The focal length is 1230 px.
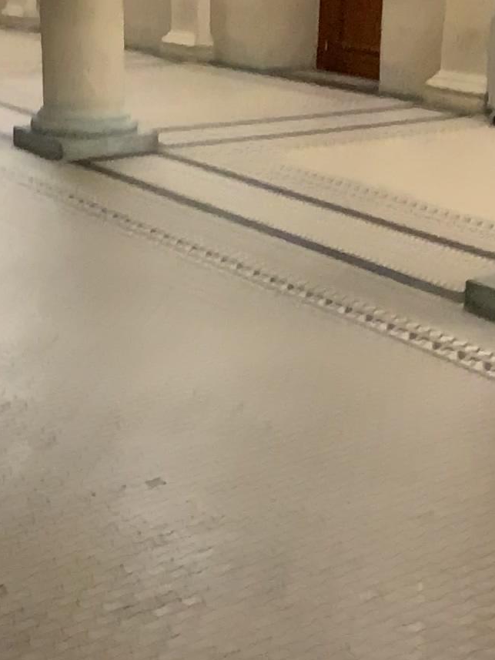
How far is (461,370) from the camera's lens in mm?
4177

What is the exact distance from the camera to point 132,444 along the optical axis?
3524 millimetres

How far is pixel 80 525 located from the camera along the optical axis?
10.1 feet

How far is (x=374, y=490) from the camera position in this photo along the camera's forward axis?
331 cm

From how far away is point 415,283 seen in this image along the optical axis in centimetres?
501

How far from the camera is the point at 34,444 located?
349cm

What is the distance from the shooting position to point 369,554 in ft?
9.79
